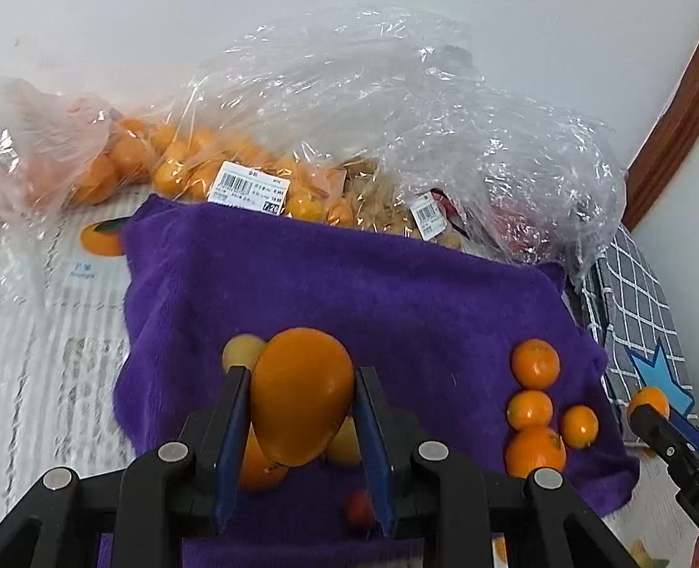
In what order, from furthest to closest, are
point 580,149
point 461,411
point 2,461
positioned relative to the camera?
point 580,149, point 461,411, point 2,461

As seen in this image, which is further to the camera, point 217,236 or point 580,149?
point 580,149

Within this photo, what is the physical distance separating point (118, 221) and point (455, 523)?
0.278m

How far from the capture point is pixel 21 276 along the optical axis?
18.3 centimetres

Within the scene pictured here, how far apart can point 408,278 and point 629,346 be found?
29.8 centimetres

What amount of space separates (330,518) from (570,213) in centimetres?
35.4

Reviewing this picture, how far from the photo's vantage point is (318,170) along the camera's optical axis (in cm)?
31.3

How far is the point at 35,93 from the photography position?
17.0 centimetres

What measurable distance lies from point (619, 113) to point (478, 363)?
19.20 inches

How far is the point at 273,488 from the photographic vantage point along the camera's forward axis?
0.171 metres

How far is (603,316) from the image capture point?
0.357 m

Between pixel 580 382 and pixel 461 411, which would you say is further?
pixel 580 382

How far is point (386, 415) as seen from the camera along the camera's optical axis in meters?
0.092

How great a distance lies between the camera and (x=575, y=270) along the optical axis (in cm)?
38.4

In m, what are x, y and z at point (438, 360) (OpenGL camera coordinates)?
(0.064, -0.054, -0.271)

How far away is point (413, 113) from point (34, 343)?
1.161 ft

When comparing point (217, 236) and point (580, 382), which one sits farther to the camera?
point (580, 382)

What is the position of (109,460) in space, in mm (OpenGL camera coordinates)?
(-114, -88, -149)

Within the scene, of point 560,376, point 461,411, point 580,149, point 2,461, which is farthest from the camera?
point 560,376

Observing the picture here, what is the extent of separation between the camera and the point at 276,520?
0.160m

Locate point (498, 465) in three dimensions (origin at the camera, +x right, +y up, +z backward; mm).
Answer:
(103, -120, -229)

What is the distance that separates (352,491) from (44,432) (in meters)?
0.164

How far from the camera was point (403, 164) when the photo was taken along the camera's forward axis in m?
0.340
